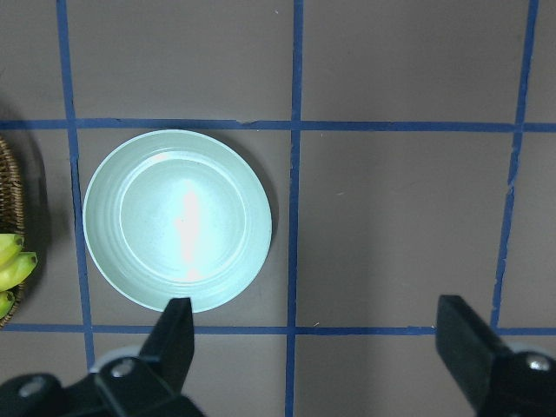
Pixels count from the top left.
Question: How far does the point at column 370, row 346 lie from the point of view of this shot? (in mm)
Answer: 491 mm, roughly.

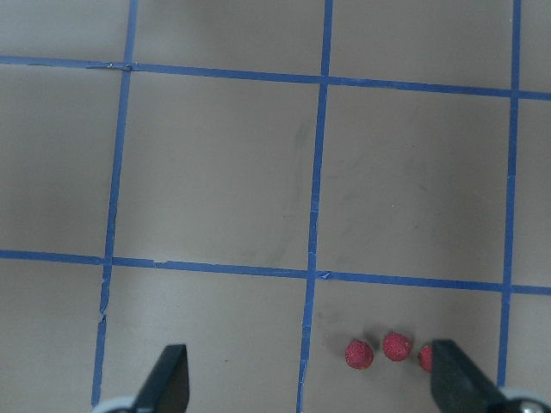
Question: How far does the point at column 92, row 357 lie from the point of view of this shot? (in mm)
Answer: 473 mm, roughly.

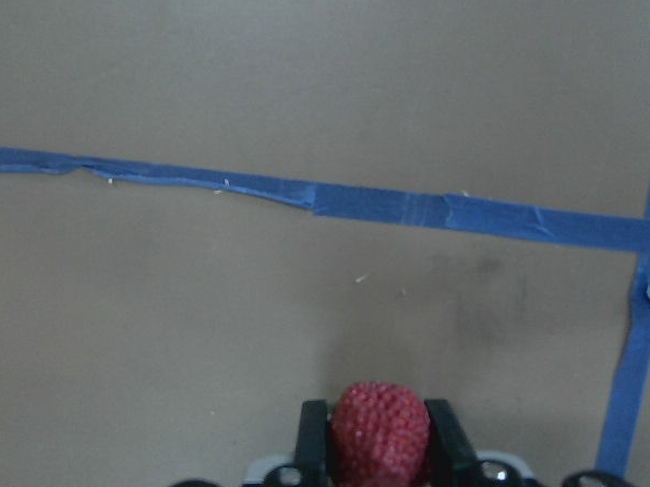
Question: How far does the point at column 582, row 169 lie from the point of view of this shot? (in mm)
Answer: 145 mm, roughly.

